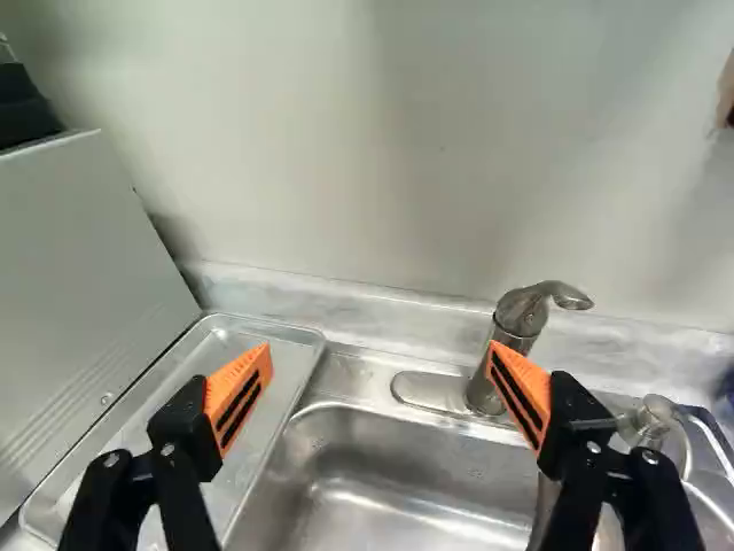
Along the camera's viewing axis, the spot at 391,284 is 0.426 metres out.
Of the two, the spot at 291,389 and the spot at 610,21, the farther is the spot at 291,389.
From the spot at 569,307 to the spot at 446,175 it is 0.199 metres.
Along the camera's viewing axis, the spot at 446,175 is 0.309 metres out.
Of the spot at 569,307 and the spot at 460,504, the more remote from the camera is the spot at 460,504.
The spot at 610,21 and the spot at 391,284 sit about 0.345 metres from each other.
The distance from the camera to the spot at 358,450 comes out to 0.426 metres.
